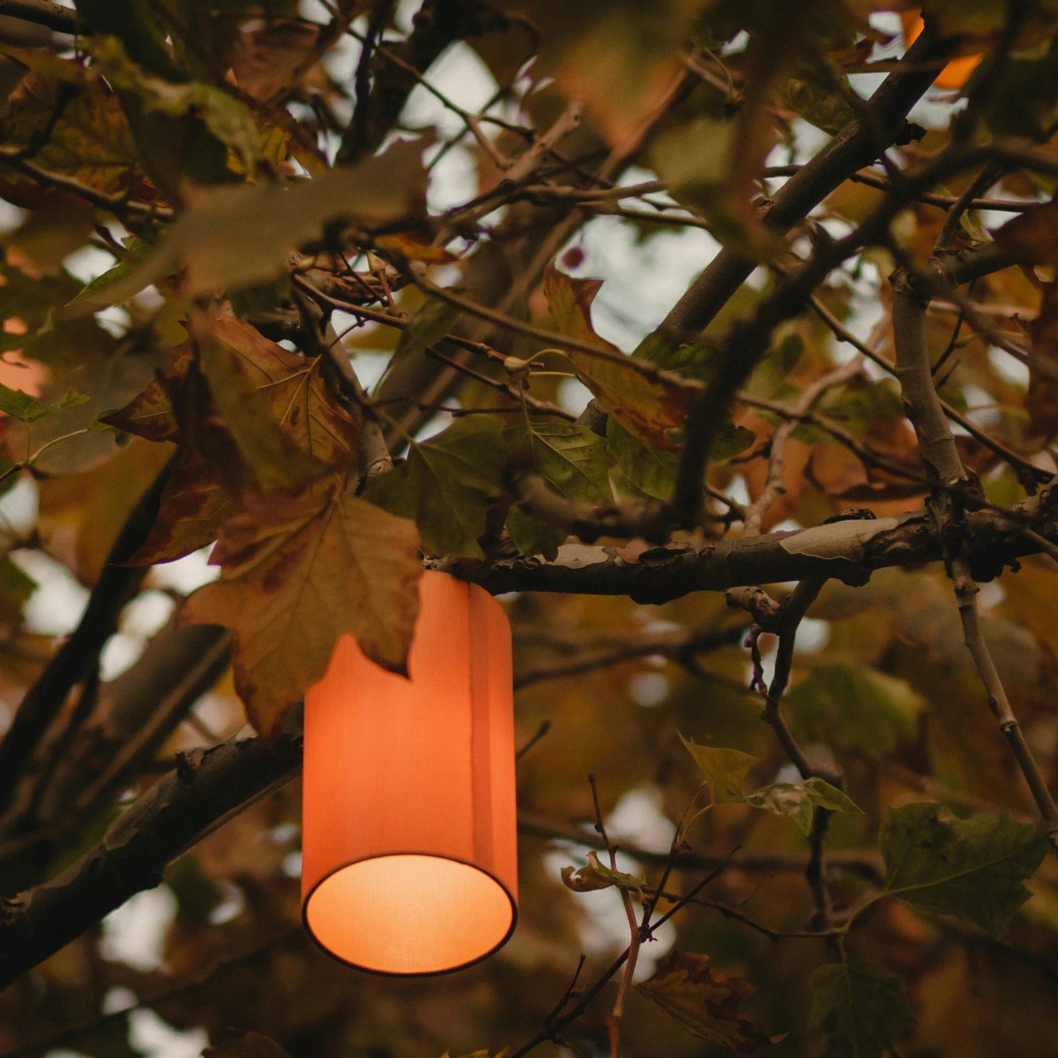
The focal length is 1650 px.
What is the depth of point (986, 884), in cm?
131.2
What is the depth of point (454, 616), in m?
1.161
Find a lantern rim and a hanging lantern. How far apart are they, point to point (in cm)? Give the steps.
Lantern rim: pixel (420, 971), depth ≈ 116.6 cm
Hanging lantern: pixel (413, 795), depth ≈ 106.9 cm
Gap across the image ≈ 14.0 cm
Depth gap = 116.6 - 106.9 = 9.7 cm
Straight-line distance = sqrt(gap across the image^2 + depth gap^2) = sqrt(14.0^2 + 9.7^2) = 17.0 cm
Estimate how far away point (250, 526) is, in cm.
104.2
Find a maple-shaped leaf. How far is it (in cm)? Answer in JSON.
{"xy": [273, 223], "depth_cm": 84.2}
